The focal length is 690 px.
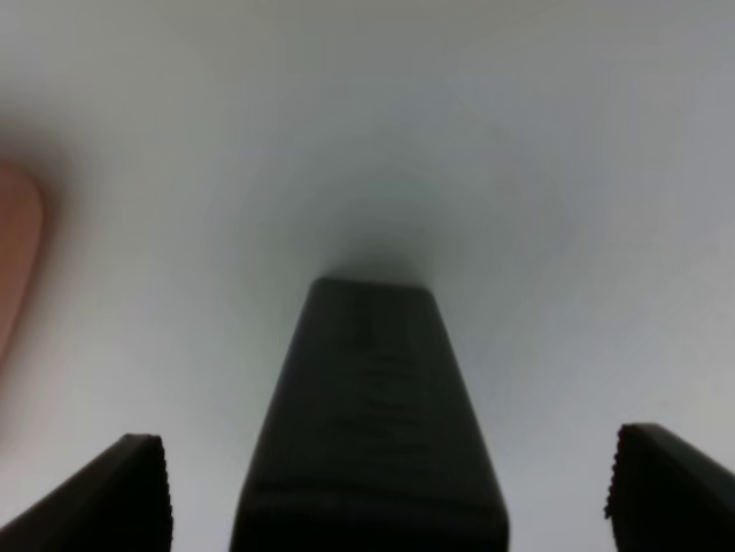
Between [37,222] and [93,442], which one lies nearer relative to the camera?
[37,222]

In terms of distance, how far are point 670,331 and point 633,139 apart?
0.051 metres

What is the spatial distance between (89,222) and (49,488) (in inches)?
3.01

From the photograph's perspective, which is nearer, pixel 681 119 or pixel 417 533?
pixel 417 533

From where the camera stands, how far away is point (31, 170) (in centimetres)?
16.9

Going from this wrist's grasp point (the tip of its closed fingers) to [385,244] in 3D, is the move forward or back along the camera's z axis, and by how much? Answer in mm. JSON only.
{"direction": "forward", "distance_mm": 51}

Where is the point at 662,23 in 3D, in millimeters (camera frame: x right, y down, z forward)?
(66, -59, 161)

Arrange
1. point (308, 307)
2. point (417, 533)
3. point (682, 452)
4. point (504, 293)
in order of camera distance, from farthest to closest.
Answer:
point (504, 293)
point (308, 307)
point (682, 452)
point (417, 533)

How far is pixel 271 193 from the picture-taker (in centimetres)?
17.1

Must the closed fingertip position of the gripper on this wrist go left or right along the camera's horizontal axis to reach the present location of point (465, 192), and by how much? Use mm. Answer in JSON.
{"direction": "right", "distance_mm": 19}

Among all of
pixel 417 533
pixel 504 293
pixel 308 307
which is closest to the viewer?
pixel 417 533

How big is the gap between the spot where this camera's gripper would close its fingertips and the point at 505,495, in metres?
0.084

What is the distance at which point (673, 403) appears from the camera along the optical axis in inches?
7.40

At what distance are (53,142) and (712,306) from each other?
168 millimetres

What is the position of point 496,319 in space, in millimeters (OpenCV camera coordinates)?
(32, 10, 181)

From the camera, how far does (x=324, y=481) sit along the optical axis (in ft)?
0.280

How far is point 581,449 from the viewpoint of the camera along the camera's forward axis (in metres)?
0.192

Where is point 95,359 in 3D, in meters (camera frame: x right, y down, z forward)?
(-0.072, 0.020, 0.183)

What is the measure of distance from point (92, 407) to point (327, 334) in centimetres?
8.6

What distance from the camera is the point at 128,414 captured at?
18.7 centimetres

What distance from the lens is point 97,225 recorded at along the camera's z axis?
0.173 meters

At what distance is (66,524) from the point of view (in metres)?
0.089

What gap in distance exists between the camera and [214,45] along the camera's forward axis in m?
0.161

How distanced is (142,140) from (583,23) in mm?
106

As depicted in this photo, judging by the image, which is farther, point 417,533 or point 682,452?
point 682,452

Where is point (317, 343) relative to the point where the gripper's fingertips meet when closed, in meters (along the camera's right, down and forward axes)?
(-0.014, -0.018, 0.008)

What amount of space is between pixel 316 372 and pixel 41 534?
47mm
